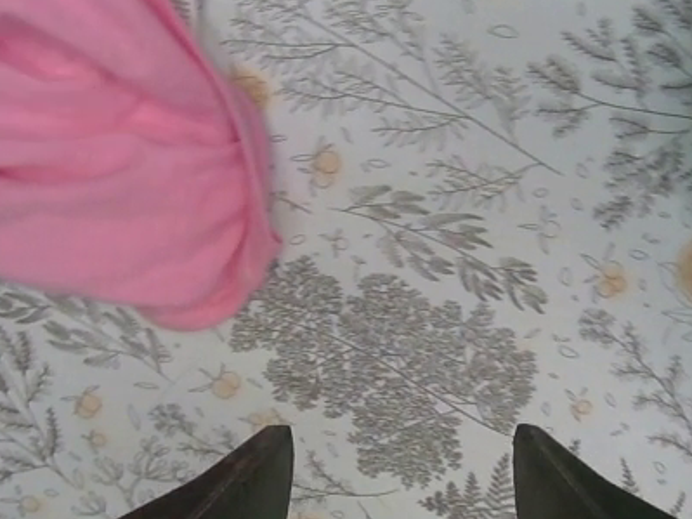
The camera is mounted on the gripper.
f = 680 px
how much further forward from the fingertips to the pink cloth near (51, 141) 15.9cm
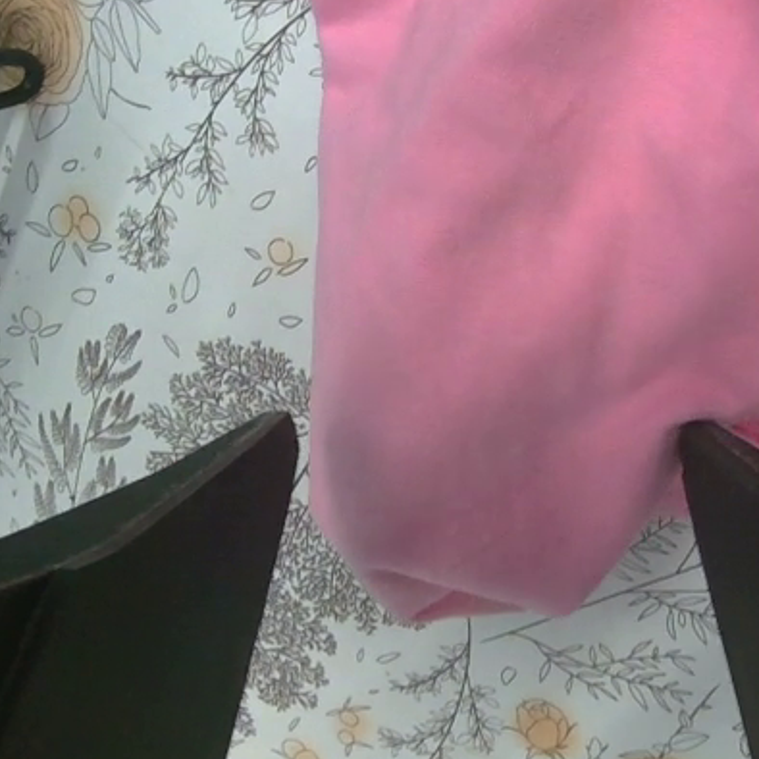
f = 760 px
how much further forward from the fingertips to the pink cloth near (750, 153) 3.0cm
